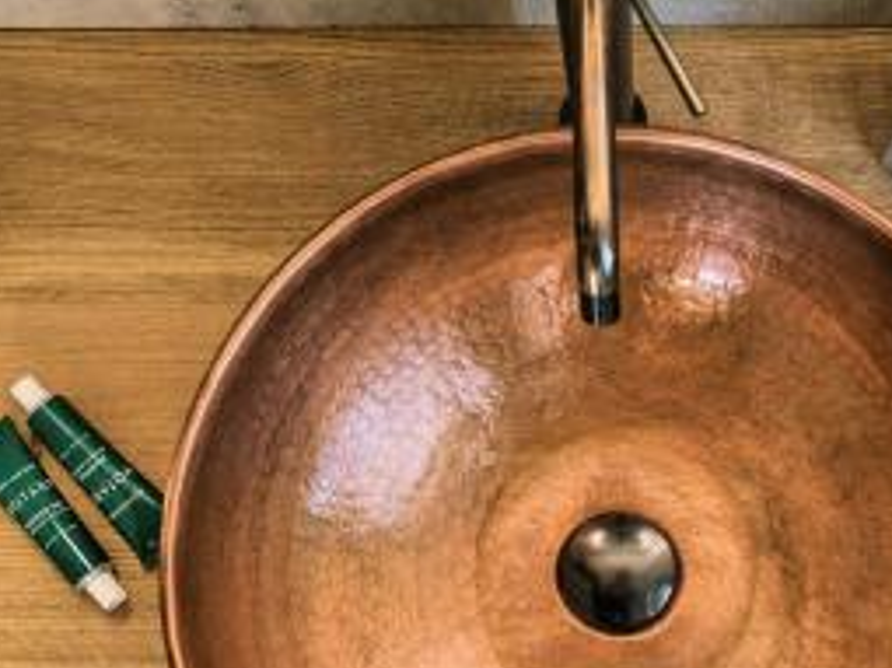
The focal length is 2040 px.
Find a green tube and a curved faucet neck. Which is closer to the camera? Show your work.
Green tube: at (96, 466), depth ≈ 101.2 cm
Curved faucet neck: at (599, 57), depth ≈ 79.7 cm
Comparison: 79.7 < 101.2
Answer: curved faucet neck
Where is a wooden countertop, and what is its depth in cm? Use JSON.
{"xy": [313, 124], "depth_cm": 104.5}
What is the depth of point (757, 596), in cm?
96.4
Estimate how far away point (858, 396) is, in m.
0.96
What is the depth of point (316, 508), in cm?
94.2
